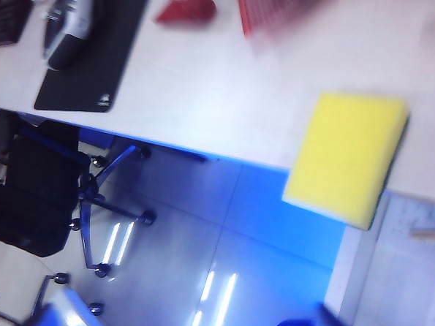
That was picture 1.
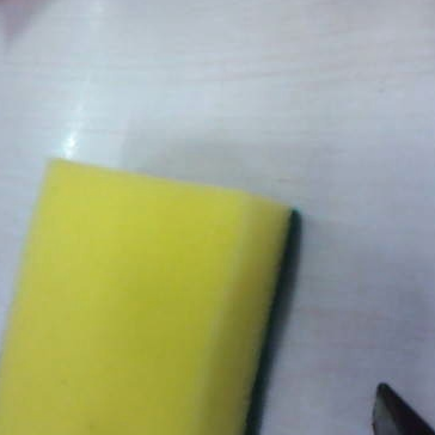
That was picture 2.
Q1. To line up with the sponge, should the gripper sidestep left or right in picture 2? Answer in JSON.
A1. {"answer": "left"}

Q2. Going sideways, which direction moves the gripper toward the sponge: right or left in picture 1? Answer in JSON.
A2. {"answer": "right"}

